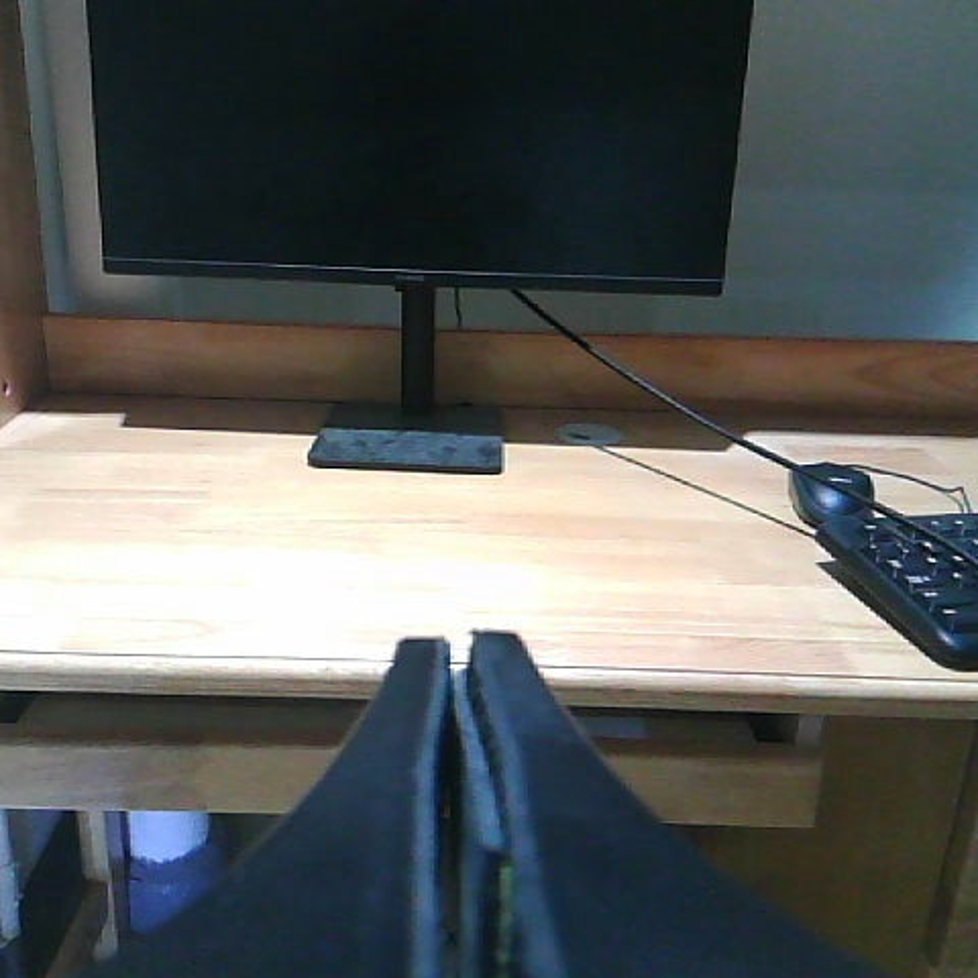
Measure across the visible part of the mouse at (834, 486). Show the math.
Real size ~ 5.9 cm
Endpoints: (791, 501), (866, 476)
Size in pixels = sqrt((866 - 791)**2 + (501 - 476)**2) = 79 px
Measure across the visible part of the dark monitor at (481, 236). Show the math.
Real size ~ 53.0 cm
Endpoints: (100, 236), (728, 236)
Size in pixels = 728 - 100 = 628 px
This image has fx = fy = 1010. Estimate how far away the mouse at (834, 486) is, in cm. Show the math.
Distance from the camera = focal length * real size / size in pixels = 1010 * 5.9 / 79 = 75.4 cm
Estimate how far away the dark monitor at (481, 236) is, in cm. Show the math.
Distance from the camera = focal length * real size / size in pixels = 1010 * 53.0 / 628 = 85.2 cm
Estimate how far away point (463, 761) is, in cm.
10.7
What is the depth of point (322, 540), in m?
0.734
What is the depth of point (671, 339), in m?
1.045
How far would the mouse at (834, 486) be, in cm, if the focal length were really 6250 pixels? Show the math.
Distance from the camera = focal length * real size / size in pixels = 6250 * 5.9 / 79 = 466.8 cm
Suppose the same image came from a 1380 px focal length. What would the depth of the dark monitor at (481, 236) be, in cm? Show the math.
Distance from the camera = focal length * real size / size in pixels = 1380 * 53.0 / 628 = 116.5 cm
